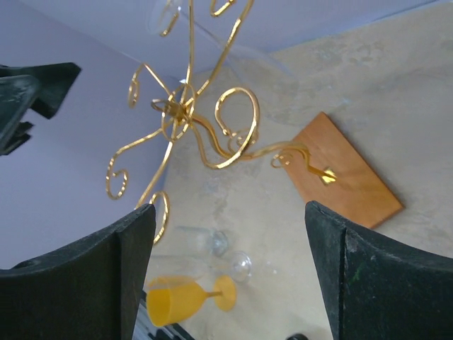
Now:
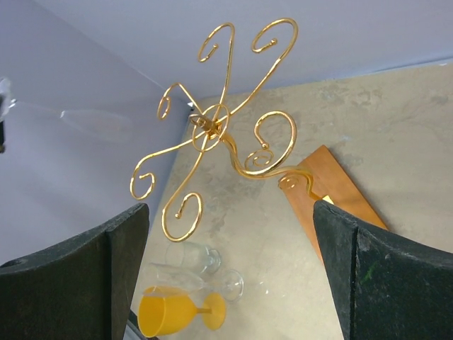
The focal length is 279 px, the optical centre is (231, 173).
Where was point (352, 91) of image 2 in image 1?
[350, 47]
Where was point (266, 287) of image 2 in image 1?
[274, 267]
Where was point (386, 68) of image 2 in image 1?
[387, 14]
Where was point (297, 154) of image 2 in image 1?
[295, 125]
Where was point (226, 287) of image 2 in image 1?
[234, 269]
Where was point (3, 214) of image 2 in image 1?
[7, 218]
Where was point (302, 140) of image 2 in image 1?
[300, 108]
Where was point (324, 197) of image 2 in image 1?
[326, 171]
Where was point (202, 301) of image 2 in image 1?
[212, 284]
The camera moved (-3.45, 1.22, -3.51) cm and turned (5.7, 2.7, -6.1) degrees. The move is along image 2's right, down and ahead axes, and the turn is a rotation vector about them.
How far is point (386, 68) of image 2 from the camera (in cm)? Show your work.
Match in image 1: (387, 14)
Lens distortion: small
Without the rotation = (387, 14) rotated by (-5.7, -2.7, 6.1) degrees = (377, 67)
Shift in x = 377 - 386 = -9 px, too small to triangulate
Estimated depth ≈ 54.1 cm
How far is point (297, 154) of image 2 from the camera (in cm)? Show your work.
Match in image 1: (295, 125)
Lens distortion: small
Without the rotation = (295, 125) rotated by (-5.7, -2.7, 6.1) degrees = (284, 160)
Shift in x = 284 - 297 = -13 px
Pixels from centre = 284 - 231 = 53 px
Depth = (focal length · move right - pixels from centre · move ahead) / shift = (279 · (-3.45) - 53 · (-3.51)) / (-13) = (-962.55 - (-186.03)) / (-13) = -776.52 / (-13) = 59.7 cm
